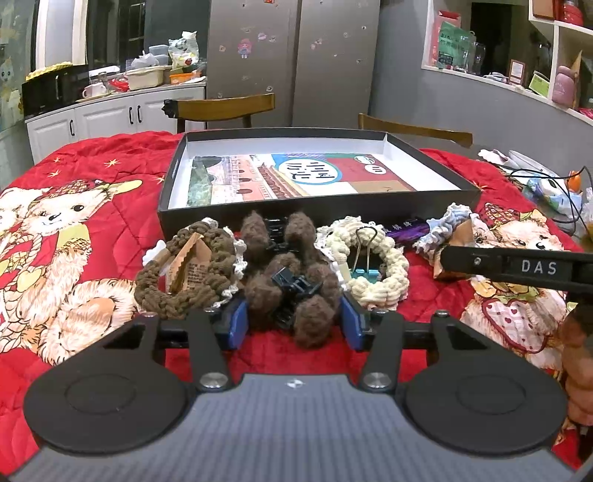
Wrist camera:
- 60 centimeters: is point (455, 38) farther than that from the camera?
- Yes.
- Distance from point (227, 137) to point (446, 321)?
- 36.0 centimeters.
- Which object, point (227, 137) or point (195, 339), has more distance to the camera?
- Point (227, 137).
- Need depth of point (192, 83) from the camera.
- 145.4 centimeters.
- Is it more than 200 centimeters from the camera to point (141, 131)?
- No.
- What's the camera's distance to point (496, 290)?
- 19.1 centimeters.
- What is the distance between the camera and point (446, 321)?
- 8.7 centimeters.
